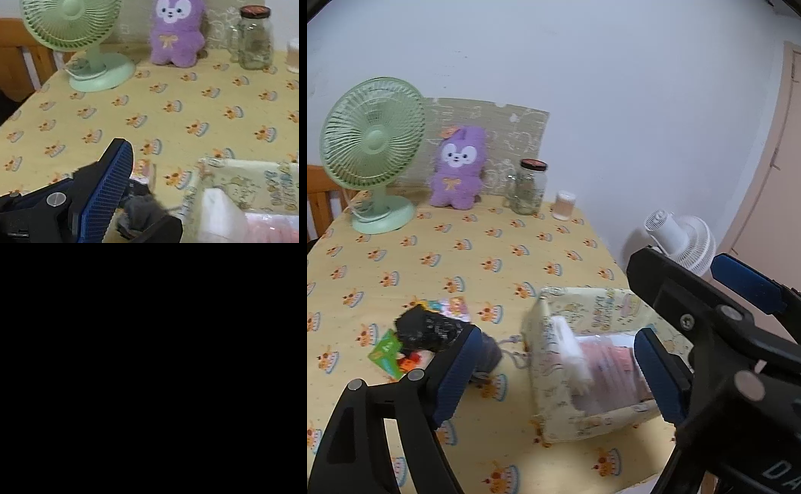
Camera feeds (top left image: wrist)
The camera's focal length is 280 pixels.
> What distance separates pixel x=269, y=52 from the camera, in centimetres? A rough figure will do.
57 cm.
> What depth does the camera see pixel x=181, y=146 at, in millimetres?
449 mm.
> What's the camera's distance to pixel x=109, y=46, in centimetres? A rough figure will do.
81 cm.
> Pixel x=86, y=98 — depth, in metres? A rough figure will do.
0.61 m.
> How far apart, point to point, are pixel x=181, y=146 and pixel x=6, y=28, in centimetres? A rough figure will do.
84 cm.
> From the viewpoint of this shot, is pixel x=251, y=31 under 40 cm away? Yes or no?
No.
